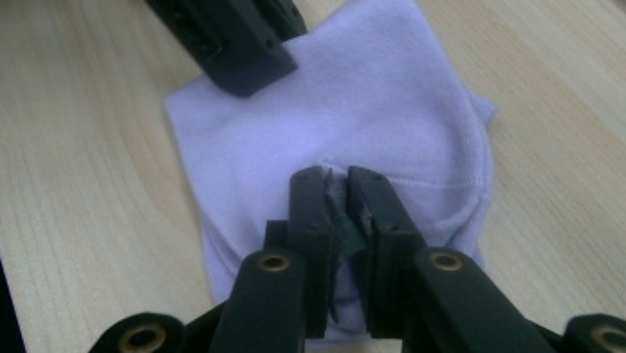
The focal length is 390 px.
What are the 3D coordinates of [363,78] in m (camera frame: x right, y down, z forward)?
(0.013, -0.026, 0.104)

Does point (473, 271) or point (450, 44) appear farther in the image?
point (450, 44)

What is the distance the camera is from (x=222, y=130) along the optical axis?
4.26 inches

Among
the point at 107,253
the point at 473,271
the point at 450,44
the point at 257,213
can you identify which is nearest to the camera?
the point at 473,271

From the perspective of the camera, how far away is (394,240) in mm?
67

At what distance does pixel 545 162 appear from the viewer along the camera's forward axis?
12.9cm

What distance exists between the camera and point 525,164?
129 millimetres

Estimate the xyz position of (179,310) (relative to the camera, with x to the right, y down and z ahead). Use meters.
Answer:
(-0.039, 0.039, 0.114)

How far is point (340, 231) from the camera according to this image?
0.258 ft

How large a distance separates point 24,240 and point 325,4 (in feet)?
0.443

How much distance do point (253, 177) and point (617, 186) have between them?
0.374 feet

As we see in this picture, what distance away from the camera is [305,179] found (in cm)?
8.8

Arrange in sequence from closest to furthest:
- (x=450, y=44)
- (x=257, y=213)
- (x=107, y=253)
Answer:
(x=257, y=213)
(x=107, y=253)
(x=450, y=44)

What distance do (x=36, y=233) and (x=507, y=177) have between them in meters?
0.152

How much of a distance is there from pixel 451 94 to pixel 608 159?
0.232ft

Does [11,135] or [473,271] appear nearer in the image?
[473,271]

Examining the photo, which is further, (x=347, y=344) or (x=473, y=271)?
(x=347, y=344)

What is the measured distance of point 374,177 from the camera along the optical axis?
0.086 meters

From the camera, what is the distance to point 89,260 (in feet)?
0.391

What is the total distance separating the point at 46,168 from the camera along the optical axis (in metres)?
0.130

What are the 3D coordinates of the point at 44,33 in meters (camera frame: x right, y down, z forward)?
(-0.107, -0.057, 0.150)

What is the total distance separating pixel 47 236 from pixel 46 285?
1.5cm

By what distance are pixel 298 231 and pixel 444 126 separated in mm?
48
